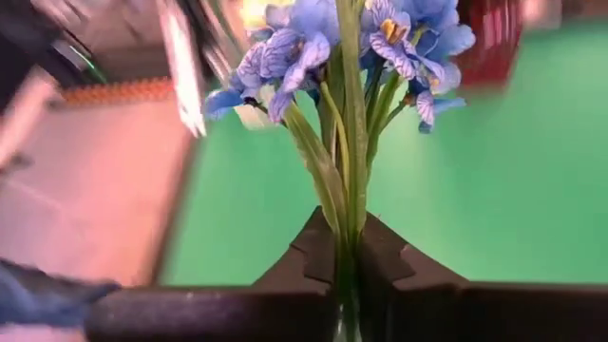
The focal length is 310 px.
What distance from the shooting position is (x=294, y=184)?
0.330 metres

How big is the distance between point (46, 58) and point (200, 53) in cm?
25.5

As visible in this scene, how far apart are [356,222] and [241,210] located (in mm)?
252

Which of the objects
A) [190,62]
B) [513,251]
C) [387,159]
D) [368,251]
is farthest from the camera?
[190,62]

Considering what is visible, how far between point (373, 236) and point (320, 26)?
0.062m

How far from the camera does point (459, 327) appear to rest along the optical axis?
3.8 centimetres

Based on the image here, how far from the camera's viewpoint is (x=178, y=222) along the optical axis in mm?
330

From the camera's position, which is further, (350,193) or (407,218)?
(407,218)

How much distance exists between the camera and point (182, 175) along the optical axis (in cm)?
36.5

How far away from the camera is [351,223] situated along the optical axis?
0.088 m

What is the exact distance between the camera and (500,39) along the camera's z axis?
0.998 feet

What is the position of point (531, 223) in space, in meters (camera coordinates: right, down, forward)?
(0.198, 0.048, 0.265)

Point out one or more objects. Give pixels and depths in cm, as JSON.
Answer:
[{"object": "leaf", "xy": [351, 214], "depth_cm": 9.4}]

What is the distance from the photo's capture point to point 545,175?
285 millimetres

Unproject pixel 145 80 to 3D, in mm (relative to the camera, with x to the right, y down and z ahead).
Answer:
(-245, -138, 479)

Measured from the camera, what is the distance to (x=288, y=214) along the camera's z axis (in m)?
0.312

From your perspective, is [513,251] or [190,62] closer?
[513,251]

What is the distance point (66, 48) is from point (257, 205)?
0.411 meters
